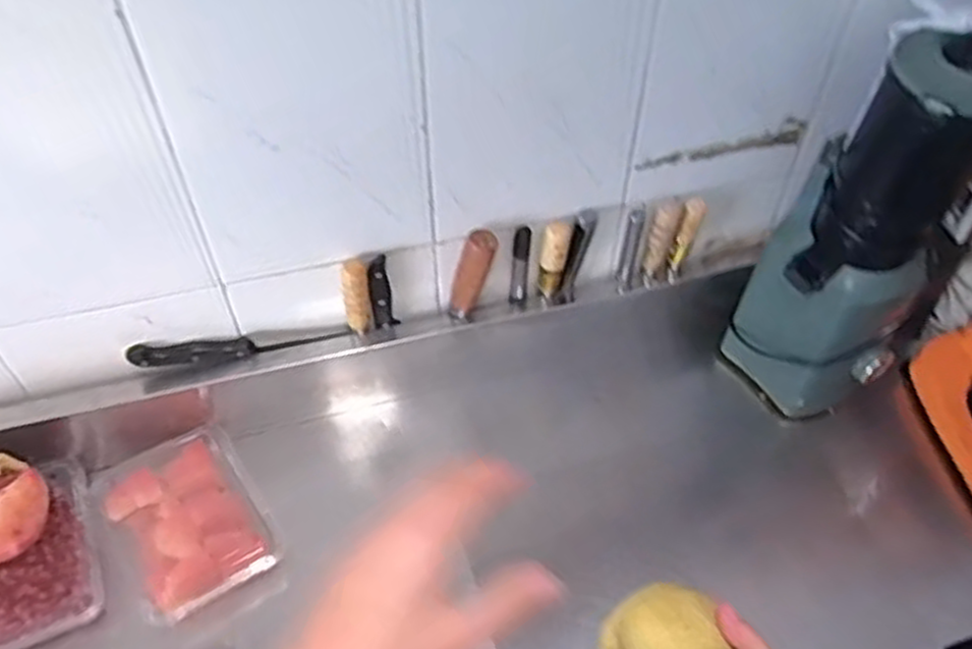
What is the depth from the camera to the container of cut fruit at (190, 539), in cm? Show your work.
Edge pixels: (150, 451), (222, 596)
Actual span across the view ~ 15.4 cm
Span in pixels = sqrt((222 - 150)**2 + (596 - 451)**2) = 162 px
Focal length ~ 810 px
Distance = focal length * actual span / span in pixels = 810 * 15.4 / 162 = 77.0 cm
